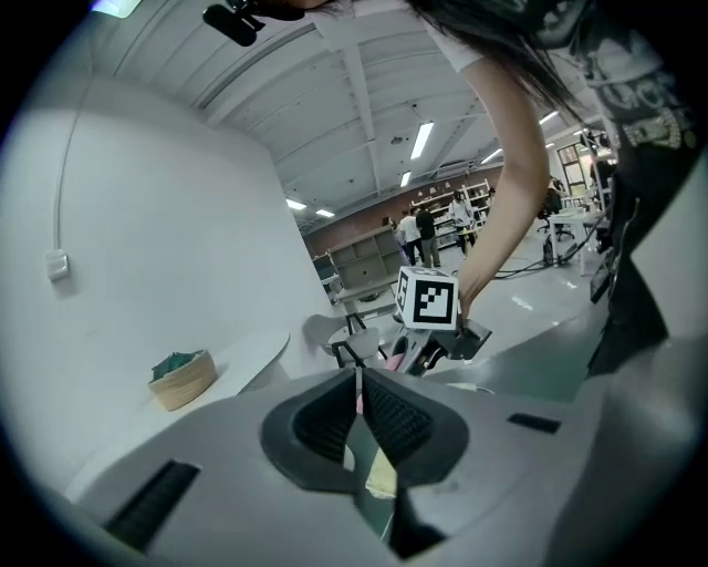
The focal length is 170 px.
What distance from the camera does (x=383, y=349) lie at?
1.934 meters

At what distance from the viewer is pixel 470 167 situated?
4.170m

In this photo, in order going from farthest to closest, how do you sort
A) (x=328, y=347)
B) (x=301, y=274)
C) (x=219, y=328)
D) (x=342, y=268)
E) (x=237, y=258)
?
(x=342, y=268)
(x=301, y=274)
(x=328, y=347)
(x=237, y=258)
(x=219, y=328)

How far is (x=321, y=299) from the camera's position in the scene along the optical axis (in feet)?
6.353

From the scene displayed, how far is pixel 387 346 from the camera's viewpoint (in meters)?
1.959

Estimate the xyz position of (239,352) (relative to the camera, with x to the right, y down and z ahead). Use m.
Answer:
(-0.416, 0.247, 0.503)

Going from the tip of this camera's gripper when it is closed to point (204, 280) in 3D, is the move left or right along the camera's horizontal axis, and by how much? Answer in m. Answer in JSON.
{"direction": "left", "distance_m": 0.821}

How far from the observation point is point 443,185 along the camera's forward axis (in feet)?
14.899

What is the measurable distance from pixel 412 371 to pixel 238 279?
1116 mm

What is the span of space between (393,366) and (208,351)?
51.7cm

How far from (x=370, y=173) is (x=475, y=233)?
287.9 cm

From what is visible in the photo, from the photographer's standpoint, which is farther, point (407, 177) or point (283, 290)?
point (407, 177)

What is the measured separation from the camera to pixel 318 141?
1988mm

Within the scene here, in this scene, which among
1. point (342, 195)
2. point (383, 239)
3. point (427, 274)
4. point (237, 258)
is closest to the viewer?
point (427, 274)

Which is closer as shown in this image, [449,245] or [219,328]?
[219,328]

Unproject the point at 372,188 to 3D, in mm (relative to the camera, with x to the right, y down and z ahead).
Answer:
(522, -2973, 4761)

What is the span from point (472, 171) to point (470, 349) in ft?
21.904

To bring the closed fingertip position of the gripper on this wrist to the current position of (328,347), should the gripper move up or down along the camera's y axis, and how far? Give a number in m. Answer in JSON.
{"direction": "down", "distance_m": 0.432}

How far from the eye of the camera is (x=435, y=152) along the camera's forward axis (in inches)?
133.26

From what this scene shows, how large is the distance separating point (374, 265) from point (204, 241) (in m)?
1.853

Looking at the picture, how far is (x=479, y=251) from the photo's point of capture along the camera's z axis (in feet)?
0.732

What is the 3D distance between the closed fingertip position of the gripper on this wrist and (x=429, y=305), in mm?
122

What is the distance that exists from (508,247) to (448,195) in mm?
5779

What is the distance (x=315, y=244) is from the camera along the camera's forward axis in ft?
17.488

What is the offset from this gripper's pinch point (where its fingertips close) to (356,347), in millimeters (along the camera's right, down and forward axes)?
(3, 498, 1291)

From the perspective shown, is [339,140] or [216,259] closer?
[216,259]

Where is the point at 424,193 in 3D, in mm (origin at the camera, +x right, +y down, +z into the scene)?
(2173, -2879, 4672)
